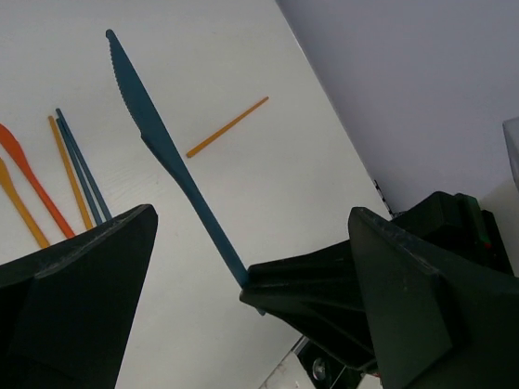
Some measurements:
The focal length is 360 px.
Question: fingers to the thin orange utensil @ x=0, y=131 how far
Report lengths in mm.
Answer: 339

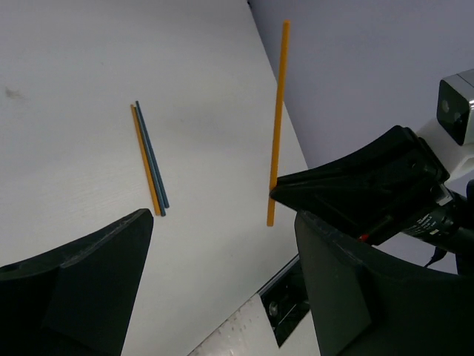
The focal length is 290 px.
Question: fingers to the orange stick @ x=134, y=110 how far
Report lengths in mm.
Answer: 387

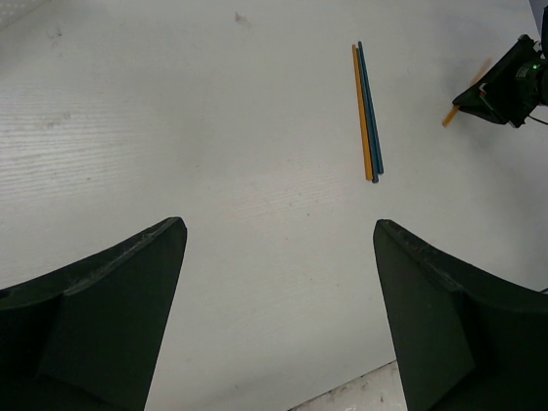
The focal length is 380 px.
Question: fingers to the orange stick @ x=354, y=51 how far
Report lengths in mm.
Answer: 426

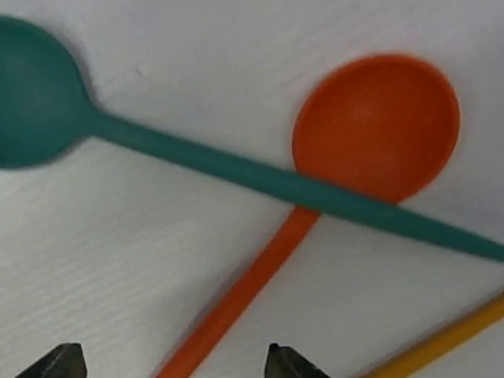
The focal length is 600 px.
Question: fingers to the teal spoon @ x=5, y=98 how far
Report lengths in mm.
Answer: 85

